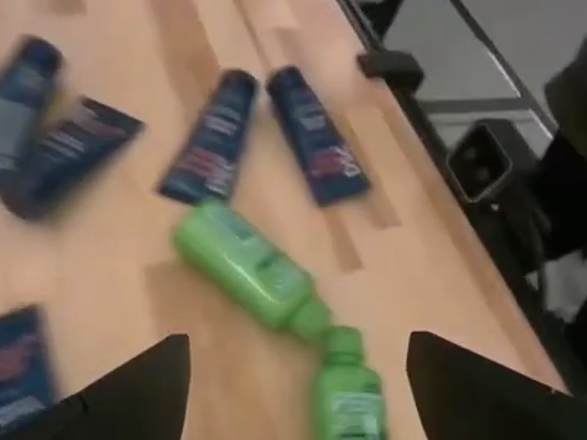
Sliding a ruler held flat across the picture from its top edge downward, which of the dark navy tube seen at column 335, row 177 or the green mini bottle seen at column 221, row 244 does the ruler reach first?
the dark navy tube
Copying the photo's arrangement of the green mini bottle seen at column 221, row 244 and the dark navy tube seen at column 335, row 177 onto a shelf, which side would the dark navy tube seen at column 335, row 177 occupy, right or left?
right
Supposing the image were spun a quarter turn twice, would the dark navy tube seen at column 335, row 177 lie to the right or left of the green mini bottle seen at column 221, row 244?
left
